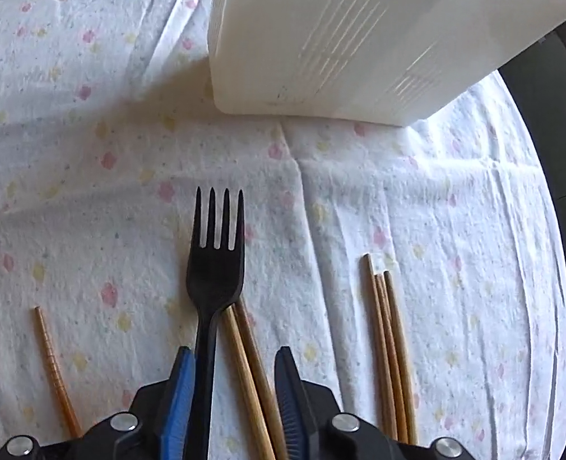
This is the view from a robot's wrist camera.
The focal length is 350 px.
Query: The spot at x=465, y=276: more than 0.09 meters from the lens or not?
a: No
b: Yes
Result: b: Yes
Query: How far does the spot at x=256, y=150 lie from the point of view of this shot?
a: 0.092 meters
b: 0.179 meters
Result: b: 0.179 meters
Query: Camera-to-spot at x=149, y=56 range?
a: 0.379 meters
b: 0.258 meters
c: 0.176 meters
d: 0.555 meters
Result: c: 0.176 meters
